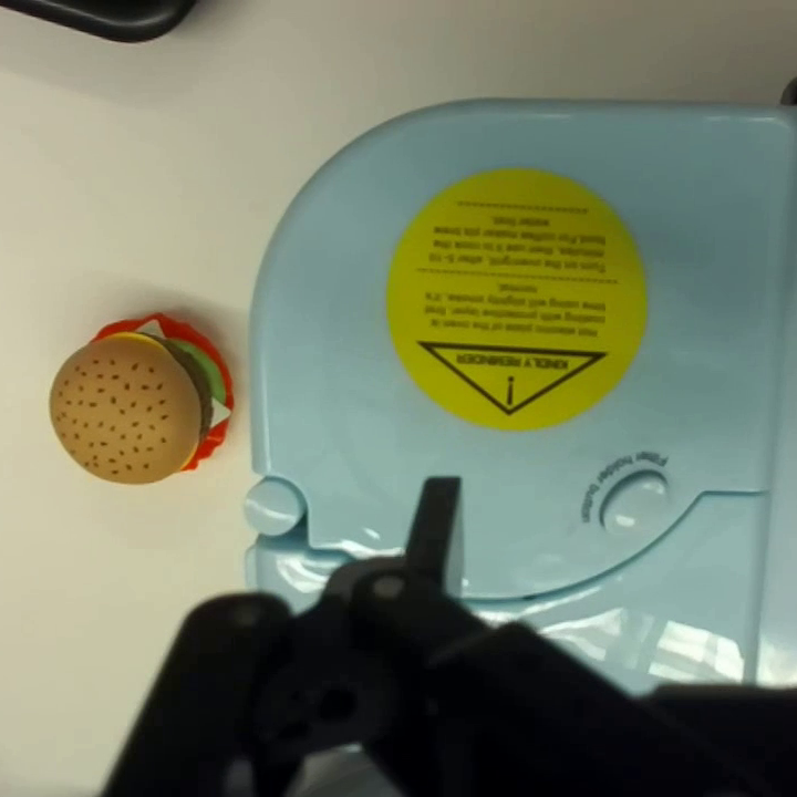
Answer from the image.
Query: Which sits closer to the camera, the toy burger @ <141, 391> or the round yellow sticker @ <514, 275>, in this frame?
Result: The round yellow sticker.
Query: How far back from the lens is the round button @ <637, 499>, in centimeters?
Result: 21.3 centimeters.
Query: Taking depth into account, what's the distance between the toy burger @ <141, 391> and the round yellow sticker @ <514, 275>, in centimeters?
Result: 23.3 centimeters.
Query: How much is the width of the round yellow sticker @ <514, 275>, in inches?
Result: 2.5 inches.
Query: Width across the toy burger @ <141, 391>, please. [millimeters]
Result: 82 millimeters.
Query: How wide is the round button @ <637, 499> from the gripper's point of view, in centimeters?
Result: 1.7 centimeters.
